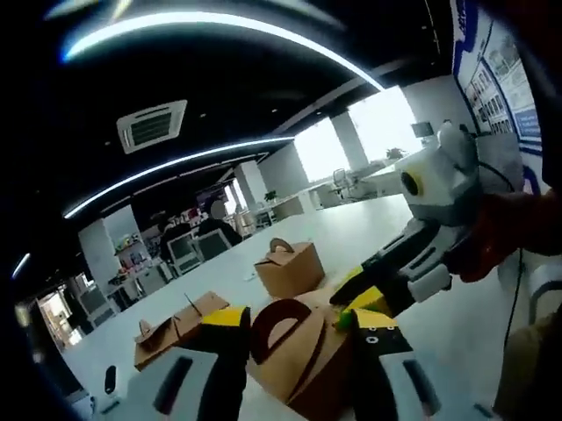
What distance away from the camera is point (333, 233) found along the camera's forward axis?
2.146 feet

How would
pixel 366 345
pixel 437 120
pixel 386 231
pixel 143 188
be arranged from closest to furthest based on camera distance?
1. pixel 366 345
2. pixel 386 231
3. pixel 437 120
4. pixel 143 188

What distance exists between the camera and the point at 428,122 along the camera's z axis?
2790mm

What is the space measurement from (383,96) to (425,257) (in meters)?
4.702

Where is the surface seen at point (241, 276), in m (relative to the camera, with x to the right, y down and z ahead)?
(-0.179, 0.167, 0.582)

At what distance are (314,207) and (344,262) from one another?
13.814ft

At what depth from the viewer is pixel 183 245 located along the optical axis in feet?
7.680

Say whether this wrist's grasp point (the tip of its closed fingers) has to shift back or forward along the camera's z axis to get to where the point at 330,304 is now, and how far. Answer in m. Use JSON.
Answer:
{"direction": "forward", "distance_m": 0.053}

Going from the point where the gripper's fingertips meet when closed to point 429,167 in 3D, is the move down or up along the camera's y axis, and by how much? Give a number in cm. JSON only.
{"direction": "up", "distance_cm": 9.5}

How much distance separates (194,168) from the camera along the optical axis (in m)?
4.376

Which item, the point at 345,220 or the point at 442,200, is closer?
the point at 442,200

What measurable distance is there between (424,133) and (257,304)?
176.41 inches

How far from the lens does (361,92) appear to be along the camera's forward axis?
128.03 inches

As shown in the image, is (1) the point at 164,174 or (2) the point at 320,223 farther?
(1) the point at 164,174

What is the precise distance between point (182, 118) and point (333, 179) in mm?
3697

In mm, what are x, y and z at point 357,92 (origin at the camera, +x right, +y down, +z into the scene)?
(1431, -3059, 3247)

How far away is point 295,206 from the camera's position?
14.370 ft

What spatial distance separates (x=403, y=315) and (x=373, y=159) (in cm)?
456.7

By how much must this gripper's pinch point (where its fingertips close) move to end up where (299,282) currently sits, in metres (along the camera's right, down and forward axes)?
(0.012, 0.058, 0.220)

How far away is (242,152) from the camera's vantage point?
4839mm

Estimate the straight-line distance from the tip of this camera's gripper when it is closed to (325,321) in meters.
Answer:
0.053

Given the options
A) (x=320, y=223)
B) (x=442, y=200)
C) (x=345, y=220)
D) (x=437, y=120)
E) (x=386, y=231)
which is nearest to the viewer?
(x=442, y=200)

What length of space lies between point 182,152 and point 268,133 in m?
2.318

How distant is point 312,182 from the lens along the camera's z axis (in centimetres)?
522.8

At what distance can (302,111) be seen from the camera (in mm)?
3804

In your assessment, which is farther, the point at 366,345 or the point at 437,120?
the point at 437,120

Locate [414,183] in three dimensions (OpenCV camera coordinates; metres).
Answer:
(0.103, -0.037, 0.134)
